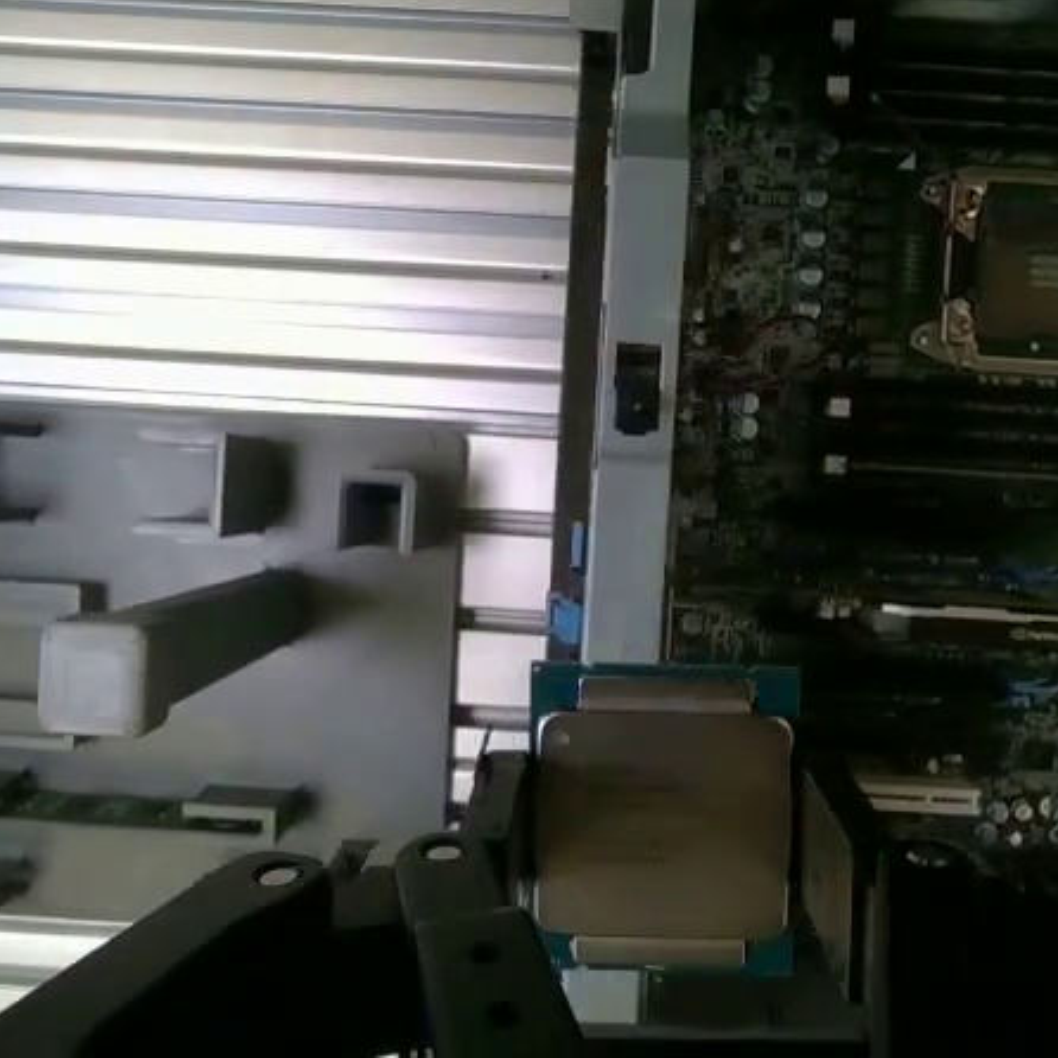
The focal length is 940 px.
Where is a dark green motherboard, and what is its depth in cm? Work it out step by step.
Pixel: (779, 397)
Edge pixels: (1008, 32), (1008, 852)
Span in pixels = 852 − 32 = 820 px
Real span ≈ 31.0 cm
Distance from the camera = focal length × real span / span in pixels = 940 × 31.0 / 820 = 35.5 cm
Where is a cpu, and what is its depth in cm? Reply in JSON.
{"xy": [658, 817], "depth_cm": 15.6}
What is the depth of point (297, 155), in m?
0.375
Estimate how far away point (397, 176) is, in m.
0.374
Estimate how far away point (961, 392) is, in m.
0.350
